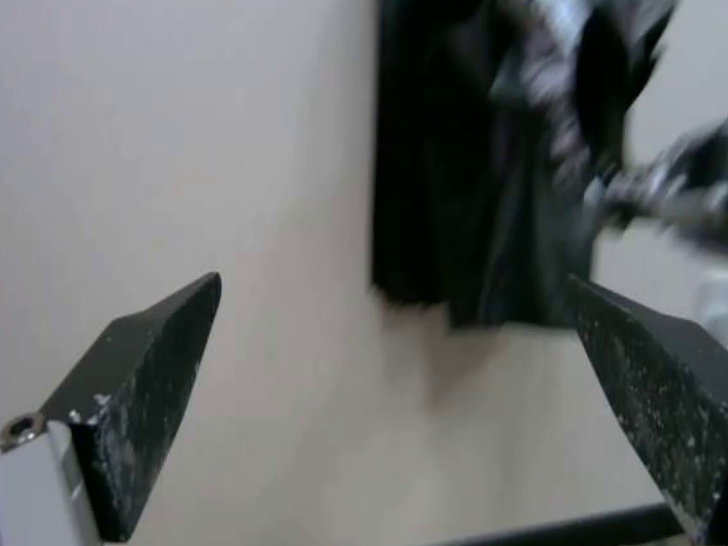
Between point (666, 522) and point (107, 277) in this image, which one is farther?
point (666, 522)

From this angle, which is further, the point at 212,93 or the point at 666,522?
the point at 666,522

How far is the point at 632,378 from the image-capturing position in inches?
3.73

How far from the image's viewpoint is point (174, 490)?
0.554 m

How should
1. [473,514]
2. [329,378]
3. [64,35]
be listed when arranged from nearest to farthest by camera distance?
1. [64,35]
2. [329,378]
3. [473,514]

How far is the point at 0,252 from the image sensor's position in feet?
1.447

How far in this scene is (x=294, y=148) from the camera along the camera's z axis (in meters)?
0.470

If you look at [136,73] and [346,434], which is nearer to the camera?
[136,73]

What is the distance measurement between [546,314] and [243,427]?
390 millimetres

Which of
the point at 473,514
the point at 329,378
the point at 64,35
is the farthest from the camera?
the point at 473,514

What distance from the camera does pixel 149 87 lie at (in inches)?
16.87

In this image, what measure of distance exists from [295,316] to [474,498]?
371 millimetres

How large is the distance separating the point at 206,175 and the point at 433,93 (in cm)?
25.4

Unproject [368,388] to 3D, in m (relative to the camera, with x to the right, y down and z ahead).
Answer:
(0.005, 0.119, 0.569)

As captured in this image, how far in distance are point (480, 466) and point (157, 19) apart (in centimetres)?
61.0

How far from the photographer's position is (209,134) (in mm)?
450

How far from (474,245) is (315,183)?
18.8 cm

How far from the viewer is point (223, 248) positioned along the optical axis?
0.485m

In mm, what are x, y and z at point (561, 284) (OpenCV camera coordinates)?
(208, 9, 443)

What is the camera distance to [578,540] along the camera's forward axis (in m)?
0.713

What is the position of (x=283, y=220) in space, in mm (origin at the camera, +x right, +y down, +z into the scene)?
(-95, -46, 489)

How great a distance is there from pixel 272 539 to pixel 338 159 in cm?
42.8

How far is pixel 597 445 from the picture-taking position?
673 millimetres
